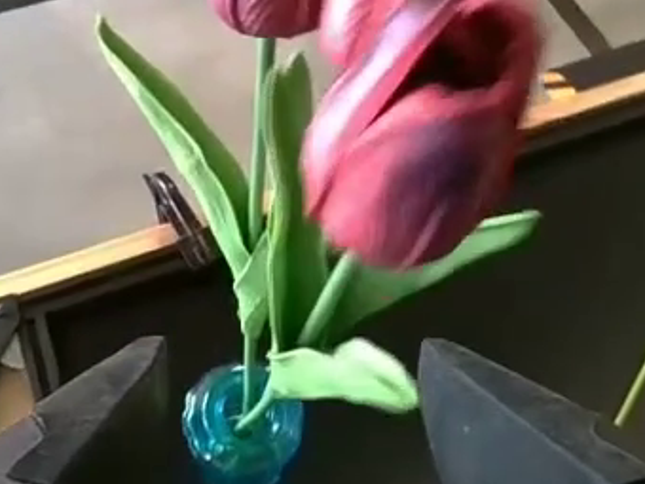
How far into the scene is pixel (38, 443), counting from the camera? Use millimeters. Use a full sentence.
Relative to the camera, pixel (38, 443) sits at a depth of 62 mm.
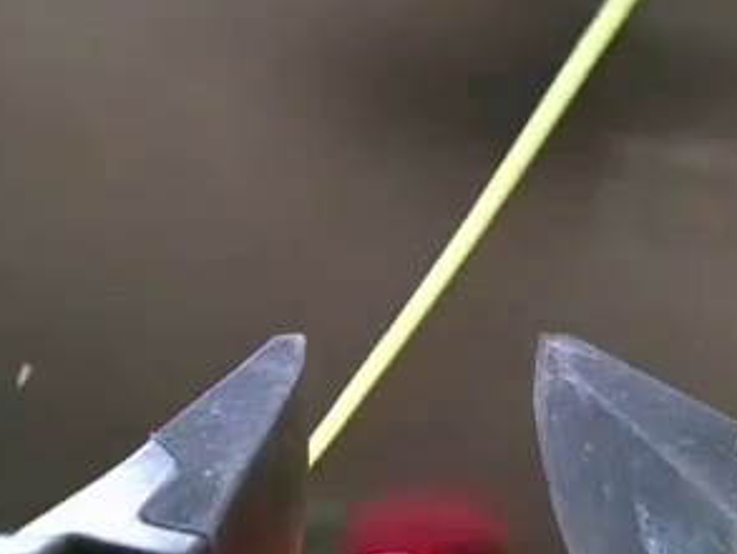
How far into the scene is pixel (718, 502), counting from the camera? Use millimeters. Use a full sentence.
Relative to the camera, pixel (718, 502) sits at a depth of 66 mm.
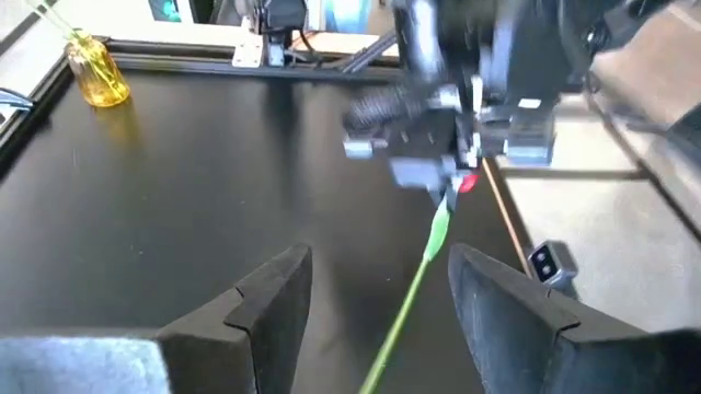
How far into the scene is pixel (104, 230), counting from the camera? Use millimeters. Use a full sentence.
Relative to the camera, pixel (104, 230) sits at a depth of 446 mm.
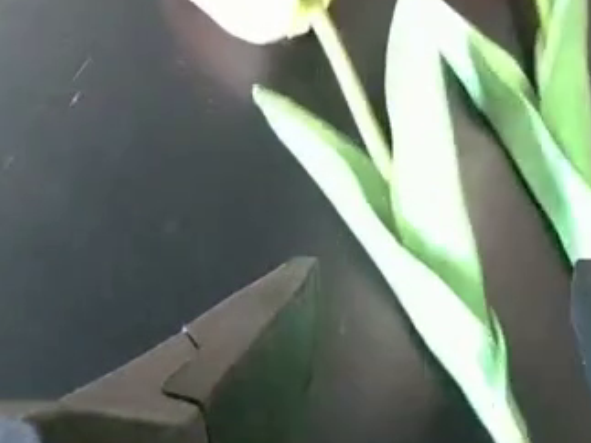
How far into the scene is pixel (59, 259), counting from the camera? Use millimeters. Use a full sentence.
Relative to the camera, pixel (59, 259) sits at a depth of 148 mm.
